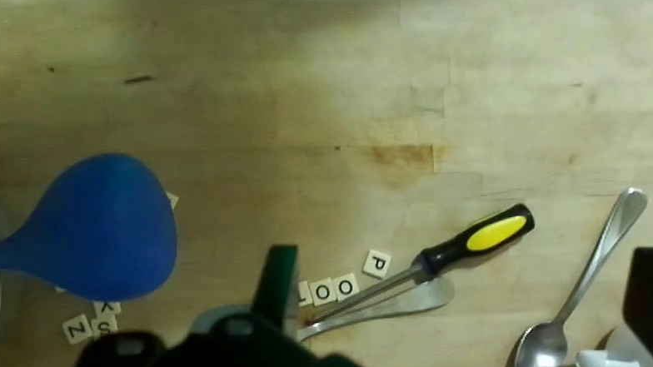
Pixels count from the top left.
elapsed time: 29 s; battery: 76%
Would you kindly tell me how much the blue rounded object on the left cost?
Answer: I'm sorry, but I can't tell its price from the photo.
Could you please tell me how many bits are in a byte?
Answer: Eight bits
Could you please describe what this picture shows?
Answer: It shows a wooden surface seen from above, with various tools, cutlery, lettered tiles and a rounded blue object scattered on it, and dark gripper parts at the bottom edge.
Report the depth value at the spot at (624, 263). Answer in centimetres.
Answer: approx. 49.8 cm
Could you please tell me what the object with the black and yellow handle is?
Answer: A screwdriver
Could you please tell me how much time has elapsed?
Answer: The elapsed time is 29 seconds.
